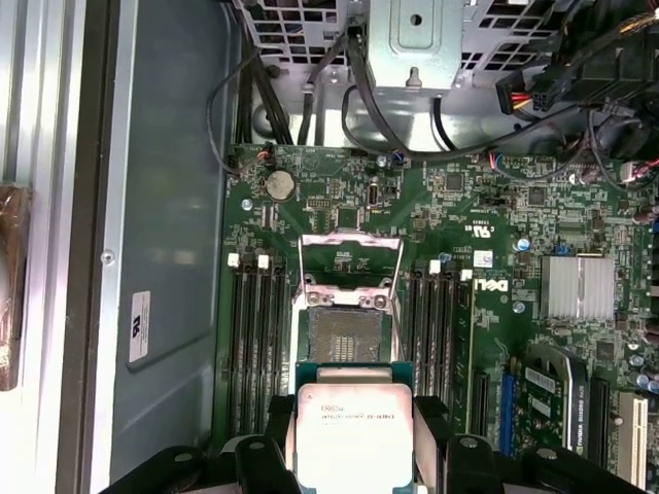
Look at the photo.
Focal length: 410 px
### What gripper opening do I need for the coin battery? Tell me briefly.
For the coin battery, the width is 0.9 in.

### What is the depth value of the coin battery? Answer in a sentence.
The coin battery has a depth from the camera of 11.3 in.

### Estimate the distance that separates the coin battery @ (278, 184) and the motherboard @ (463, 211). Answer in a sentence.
Measured in 3D, the distance from the coin battery to the motherboard is 5.2 in.

